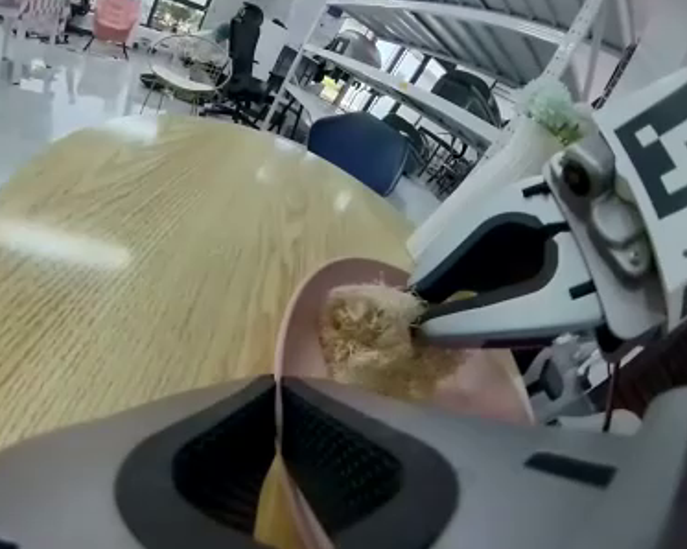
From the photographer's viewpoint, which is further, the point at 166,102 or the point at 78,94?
the point at 166,102

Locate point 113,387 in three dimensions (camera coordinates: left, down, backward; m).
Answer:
(0.094, 0.053, -0.090)

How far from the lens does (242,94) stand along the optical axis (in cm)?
203.0

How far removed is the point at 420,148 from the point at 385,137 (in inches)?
20.65

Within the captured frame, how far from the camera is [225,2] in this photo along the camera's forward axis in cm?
285.5

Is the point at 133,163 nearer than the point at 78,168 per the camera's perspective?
No

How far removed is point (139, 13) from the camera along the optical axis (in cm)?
200.5

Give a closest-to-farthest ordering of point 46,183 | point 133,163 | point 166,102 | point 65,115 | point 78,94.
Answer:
point 46,183, point 133,163, point 65,115, point 78,94, point 166,102

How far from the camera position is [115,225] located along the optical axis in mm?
135

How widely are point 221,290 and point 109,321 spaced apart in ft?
0.231

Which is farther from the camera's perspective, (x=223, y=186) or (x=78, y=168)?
(x=223, y=186)

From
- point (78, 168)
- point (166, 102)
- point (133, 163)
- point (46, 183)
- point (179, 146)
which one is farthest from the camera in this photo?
point (166, 102)

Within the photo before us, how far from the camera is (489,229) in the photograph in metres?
0.160

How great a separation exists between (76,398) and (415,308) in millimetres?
174

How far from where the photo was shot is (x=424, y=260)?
18.0 centimetres

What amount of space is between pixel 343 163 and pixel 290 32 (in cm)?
447.8

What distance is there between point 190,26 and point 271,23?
4.778ft

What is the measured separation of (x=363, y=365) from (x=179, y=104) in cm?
311.6

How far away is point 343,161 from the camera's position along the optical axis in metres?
1.095

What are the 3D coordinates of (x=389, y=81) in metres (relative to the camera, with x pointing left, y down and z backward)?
(-0.272, -0.940, -1.220)

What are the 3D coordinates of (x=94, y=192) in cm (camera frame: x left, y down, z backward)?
(16.8, -5.4, -13.7)

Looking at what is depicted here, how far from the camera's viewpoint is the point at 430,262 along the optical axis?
17.7cm

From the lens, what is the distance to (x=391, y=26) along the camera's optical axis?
5.148 feet
